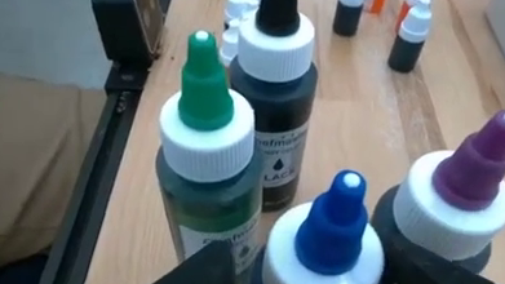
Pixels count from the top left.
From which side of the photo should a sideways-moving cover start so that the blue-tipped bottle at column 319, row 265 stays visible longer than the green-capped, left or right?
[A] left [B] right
A
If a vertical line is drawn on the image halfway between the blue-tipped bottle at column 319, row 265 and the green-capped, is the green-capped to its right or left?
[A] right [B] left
B
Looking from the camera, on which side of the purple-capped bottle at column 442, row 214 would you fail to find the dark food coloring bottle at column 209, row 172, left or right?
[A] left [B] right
B
